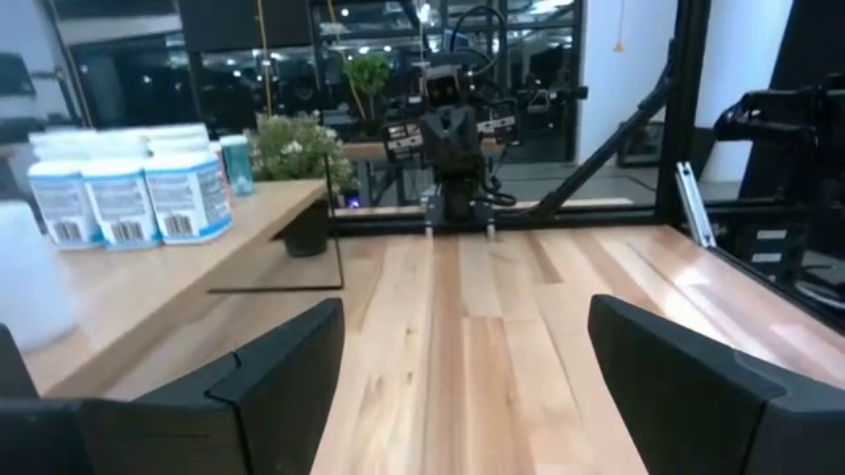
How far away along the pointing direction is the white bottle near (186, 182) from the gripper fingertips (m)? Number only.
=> 0.196
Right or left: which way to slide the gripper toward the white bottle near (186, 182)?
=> left
